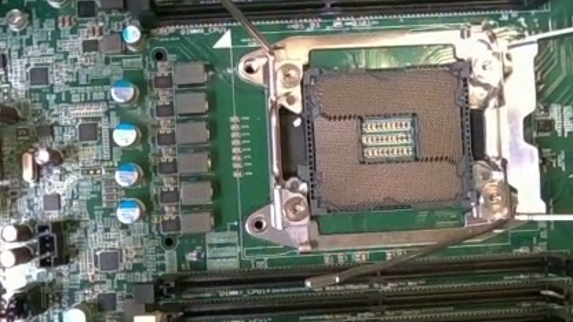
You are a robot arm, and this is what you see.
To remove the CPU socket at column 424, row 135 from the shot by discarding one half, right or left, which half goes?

Right

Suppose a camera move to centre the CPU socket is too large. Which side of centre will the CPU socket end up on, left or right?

Left

